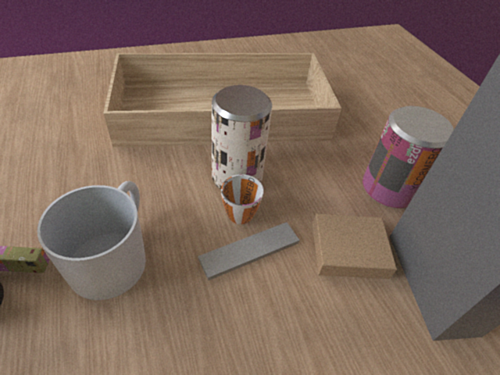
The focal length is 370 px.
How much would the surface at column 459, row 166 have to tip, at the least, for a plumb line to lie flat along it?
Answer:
0 deg
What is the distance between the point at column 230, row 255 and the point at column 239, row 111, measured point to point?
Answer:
15.4 cm
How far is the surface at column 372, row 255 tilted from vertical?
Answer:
90 deg
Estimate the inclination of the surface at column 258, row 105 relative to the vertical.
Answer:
90 deg
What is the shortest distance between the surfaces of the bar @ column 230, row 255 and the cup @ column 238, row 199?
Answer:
1.9 cm
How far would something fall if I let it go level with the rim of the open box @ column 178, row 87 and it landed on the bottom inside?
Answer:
5.4 cm
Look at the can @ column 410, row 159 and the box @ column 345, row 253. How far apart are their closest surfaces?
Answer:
3.7 cm
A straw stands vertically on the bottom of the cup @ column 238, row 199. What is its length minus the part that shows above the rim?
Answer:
4.3 cm
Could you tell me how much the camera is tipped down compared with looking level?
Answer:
47 deg
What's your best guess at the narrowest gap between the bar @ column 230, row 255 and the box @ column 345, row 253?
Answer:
1.9 cm
